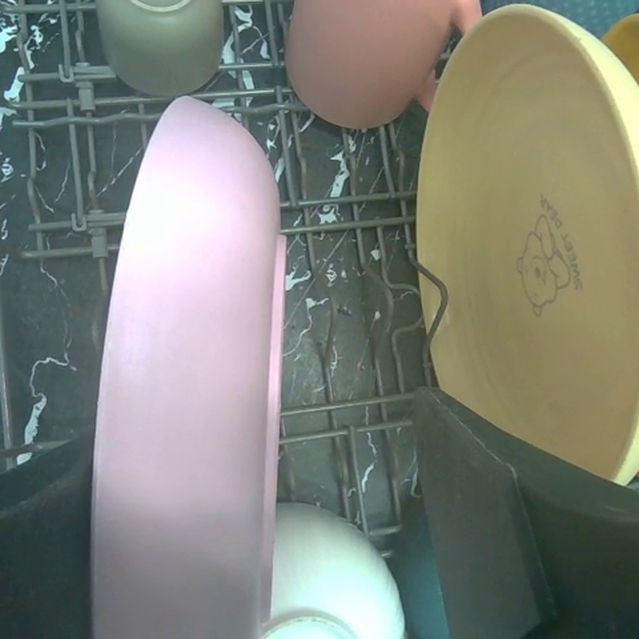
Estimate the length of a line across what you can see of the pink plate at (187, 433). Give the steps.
True size: about 3.0 cm
Edge pixels: (102, 366), (278, 374)
Size in pixels = sqrt((278 - 102)^2 + (374 - 366)^2) = 176 px
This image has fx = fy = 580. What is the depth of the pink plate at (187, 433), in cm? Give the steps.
Distance = focal length * true size / size in pixels = 580 * 3.0 / 176 = 9.9 cm
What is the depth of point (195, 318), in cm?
9.6
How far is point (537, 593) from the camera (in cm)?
7.3
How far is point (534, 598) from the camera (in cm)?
7.3
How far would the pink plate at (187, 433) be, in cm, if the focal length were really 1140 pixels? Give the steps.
Distance = focal length * true size / size in pixels = 1140 * 3.0 / 176 = 19.4 cm
